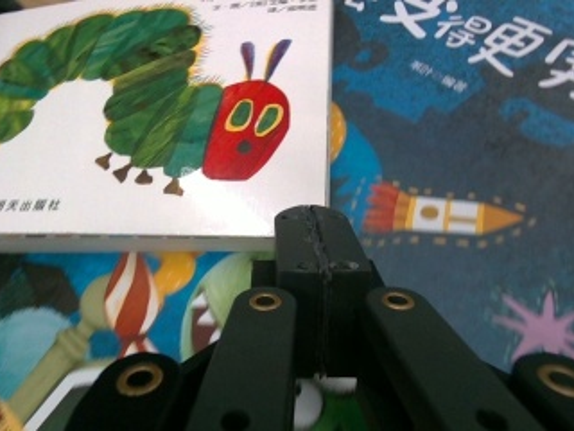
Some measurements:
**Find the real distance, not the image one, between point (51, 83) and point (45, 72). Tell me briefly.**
Close to 0.010 metres.

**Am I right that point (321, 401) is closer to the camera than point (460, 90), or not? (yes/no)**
yes

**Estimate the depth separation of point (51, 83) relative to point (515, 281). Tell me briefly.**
0.055 metres, approximately.

